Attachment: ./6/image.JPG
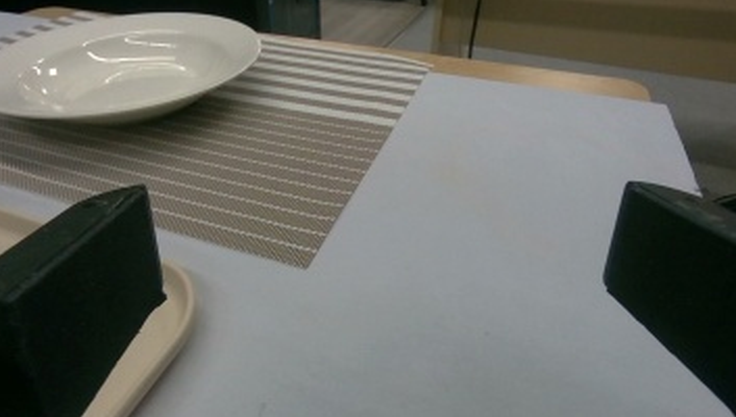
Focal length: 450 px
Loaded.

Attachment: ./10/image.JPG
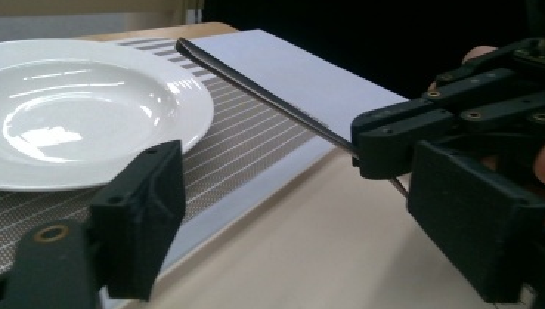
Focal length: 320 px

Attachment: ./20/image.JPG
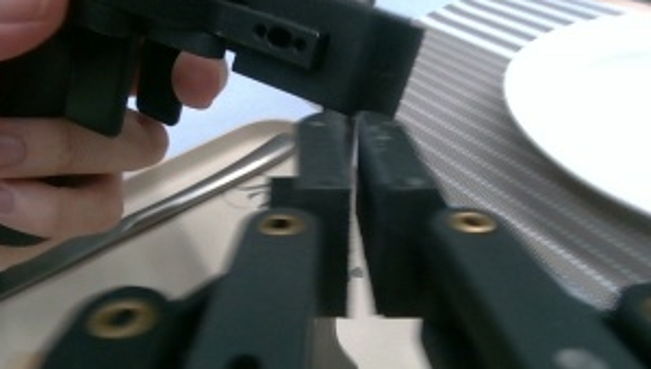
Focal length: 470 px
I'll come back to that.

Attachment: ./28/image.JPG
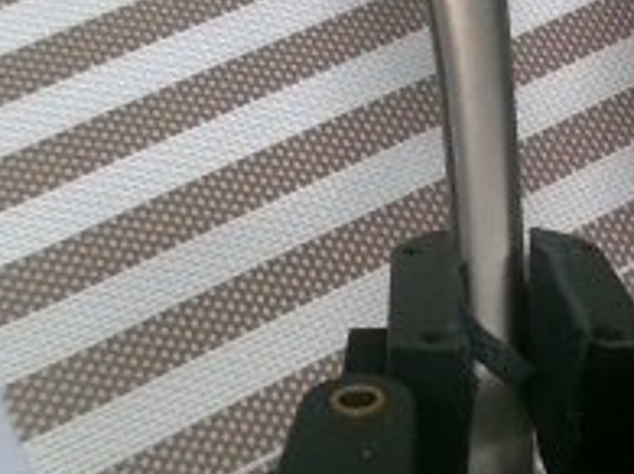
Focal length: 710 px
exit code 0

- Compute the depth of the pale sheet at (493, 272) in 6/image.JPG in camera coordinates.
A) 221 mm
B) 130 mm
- A
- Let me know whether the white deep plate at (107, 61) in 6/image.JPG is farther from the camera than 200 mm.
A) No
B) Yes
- B
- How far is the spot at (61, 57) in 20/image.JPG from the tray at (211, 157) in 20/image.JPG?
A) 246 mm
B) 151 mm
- B
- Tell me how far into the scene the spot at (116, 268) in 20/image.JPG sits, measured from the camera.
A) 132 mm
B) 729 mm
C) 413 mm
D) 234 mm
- D
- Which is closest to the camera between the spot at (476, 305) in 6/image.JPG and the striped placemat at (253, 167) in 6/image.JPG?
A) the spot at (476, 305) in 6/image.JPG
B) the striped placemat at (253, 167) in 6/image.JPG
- A
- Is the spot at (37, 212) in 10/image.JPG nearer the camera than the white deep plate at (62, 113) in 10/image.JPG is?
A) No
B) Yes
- B
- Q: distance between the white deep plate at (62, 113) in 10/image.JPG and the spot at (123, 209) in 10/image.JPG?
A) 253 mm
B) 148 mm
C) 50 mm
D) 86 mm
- A
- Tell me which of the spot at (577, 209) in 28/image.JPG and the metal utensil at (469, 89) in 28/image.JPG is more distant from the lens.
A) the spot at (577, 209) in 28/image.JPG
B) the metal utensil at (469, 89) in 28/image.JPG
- A
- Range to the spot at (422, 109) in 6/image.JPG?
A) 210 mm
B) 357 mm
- B
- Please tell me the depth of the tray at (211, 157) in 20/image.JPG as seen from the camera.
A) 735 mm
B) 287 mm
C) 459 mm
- B
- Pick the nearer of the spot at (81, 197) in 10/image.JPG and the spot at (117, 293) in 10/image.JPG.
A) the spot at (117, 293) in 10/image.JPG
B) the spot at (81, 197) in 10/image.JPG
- A
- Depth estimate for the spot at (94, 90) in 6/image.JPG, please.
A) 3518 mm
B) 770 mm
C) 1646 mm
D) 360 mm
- D
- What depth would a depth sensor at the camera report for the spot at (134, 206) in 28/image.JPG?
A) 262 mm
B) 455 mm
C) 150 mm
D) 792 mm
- C
